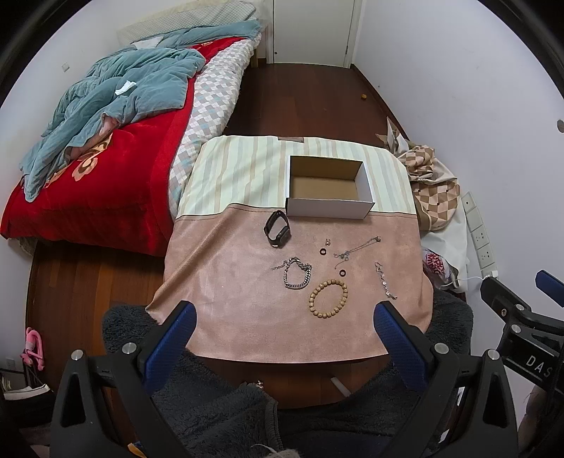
The straight-line distance between the box near 322,186 and the black smartwatch near 282,237 is 17.2 cm.
Side to side, the width of the black smartwatch near 282,237 is about 5.5 cm.
As far as I can tell, the red blanket near 116,205 is 47.8 cm from the camera.
